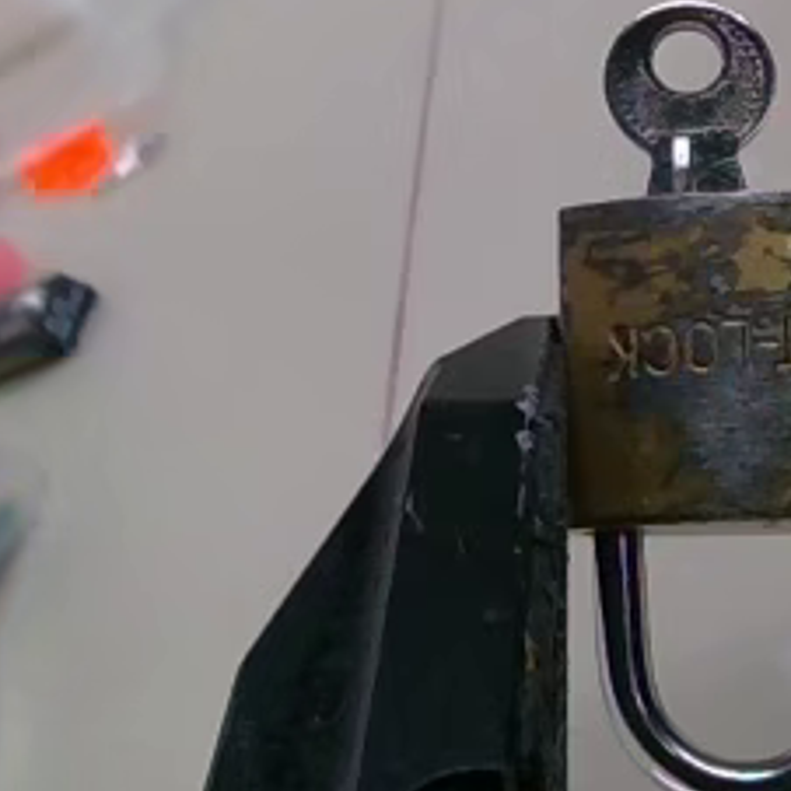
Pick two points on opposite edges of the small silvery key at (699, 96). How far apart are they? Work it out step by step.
True span ≈ 1.2 cm
Edges: (607, 96), (771, 96)
Span in the image = 771 - 607 = 164 px
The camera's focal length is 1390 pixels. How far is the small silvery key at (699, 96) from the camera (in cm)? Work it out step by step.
Distance = focal length × true span / span in the image = 1390 × 1.2 / 164 = 10.2 cm
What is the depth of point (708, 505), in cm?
9.3
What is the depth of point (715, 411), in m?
0.095
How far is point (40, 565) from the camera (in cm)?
36.2
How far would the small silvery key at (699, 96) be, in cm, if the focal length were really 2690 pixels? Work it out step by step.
Distance = focal length × true span / span in the image = 2690 × 1.2 / 164 = 19.7 cm
